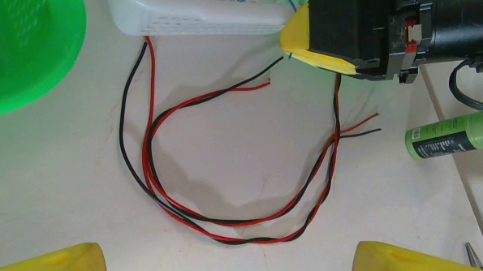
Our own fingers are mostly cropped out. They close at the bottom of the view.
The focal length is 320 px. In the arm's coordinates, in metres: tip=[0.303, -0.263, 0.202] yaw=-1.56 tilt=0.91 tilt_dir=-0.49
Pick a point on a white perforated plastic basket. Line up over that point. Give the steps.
White perforated plastic basket: at (191, 18)
Going straight down, the gripper lands at: (103, 249)
Gap right in the picture ≈ 0.021 m
Gap up in the picture ≈ 0.149 m
Picture right, in the arm's axes = (cos(yaw), sin(yaw)) = (cos(-1.56), sin(-1.56)) = (0.011, -1.000)
Picture up, in the arm's axes = (-sin(yaw), cos(yaw)) = (1.000, 0.011)
Move = gap right * picture right + gap up * picture up = 0.021 * (0.011, -1.000) + 0.149 * (1.000, 0.011) = (0.149, -0.019) m
Target = tip + move = (0.303, -0.263) + (0.149, -0.019) = (0.452, -0.282) m
Length of the move = sqrt(0.149^2 + (-0.019)^2) = 0.150 m
Lined up to begin with (within 0.02 m)? 0.150 >= 0.02, so no
